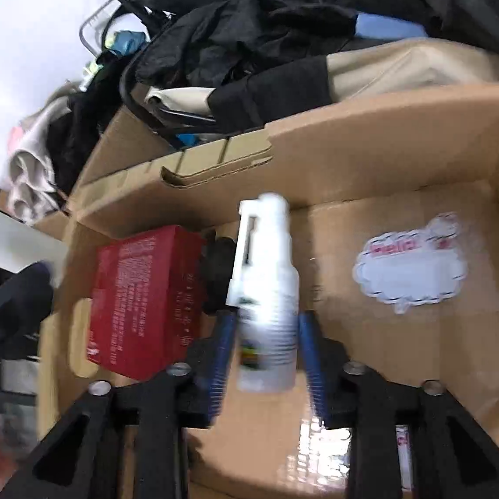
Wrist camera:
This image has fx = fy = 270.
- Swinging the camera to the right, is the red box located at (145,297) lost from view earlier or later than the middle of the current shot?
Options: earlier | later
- earlier
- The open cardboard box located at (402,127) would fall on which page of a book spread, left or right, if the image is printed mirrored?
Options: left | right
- left
